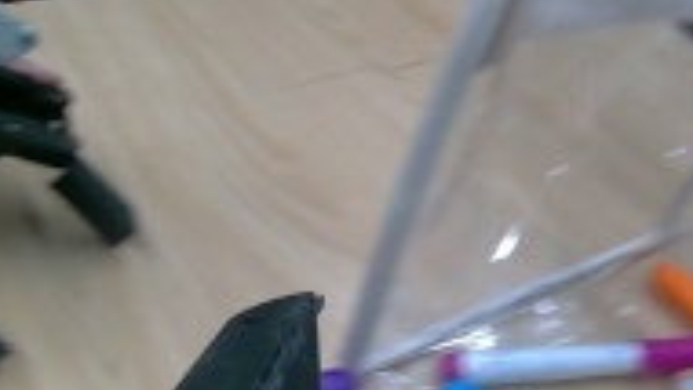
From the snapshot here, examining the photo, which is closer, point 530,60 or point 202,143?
point 202,143

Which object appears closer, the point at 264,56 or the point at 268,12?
the point at 264,56

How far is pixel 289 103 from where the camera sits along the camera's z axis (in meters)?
0.492

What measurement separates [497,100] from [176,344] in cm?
26.7

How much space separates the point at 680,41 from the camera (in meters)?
0.590

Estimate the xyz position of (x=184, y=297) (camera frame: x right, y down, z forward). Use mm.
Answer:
(-72, 47, 370)

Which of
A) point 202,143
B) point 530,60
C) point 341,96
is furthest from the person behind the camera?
point 530,60

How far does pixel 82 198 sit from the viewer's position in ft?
1.250

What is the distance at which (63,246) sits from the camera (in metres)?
0.392

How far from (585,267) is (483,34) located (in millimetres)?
190

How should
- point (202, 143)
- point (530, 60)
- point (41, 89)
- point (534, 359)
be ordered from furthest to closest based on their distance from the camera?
point (530, 60), point (202, 143), point (41, 89), point (534, 359)

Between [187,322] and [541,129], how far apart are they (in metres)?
0.250

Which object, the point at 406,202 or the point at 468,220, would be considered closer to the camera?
the point at 406,202

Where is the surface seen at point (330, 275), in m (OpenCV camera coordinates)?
(-0.007, 0.039, 0.383)

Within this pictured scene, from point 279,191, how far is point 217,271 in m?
0.066

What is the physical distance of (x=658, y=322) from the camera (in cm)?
36.5

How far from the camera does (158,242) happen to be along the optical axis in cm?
39.6

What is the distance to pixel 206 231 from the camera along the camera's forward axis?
40.4cm

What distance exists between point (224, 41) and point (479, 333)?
0.281m

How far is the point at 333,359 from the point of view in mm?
344

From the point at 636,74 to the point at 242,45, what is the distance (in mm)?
268

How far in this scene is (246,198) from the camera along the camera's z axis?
42.5cm

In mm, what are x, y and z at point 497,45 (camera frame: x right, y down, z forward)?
(46, -45, 242)
